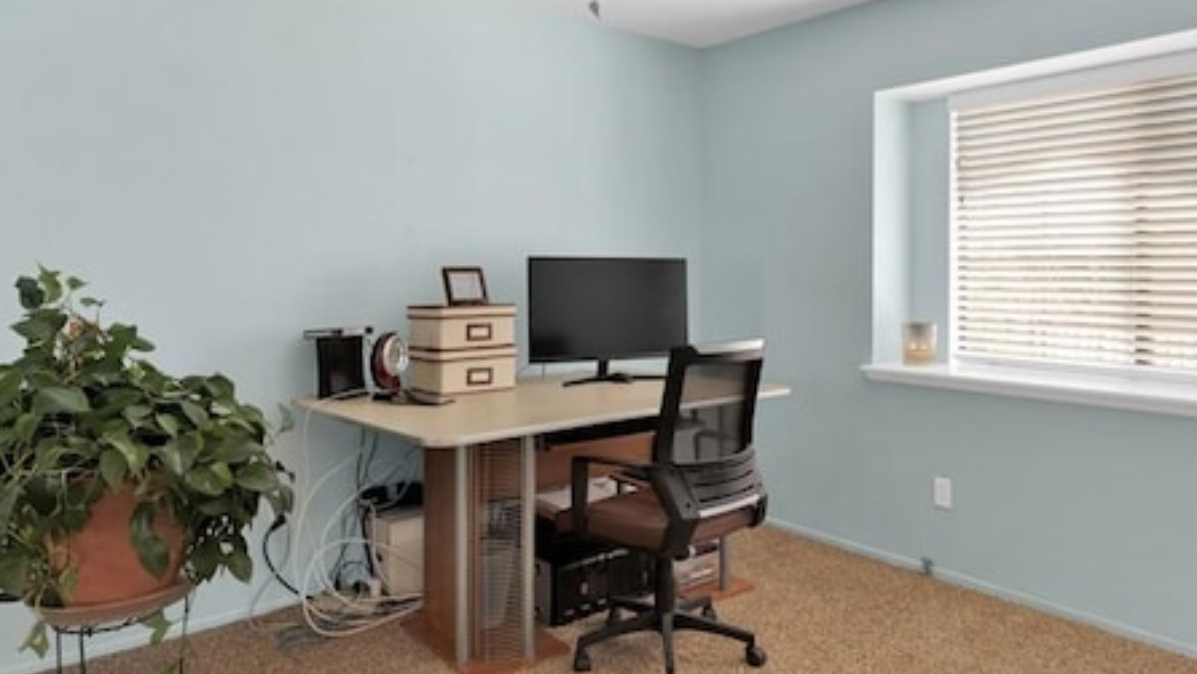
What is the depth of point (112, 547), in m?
1.91
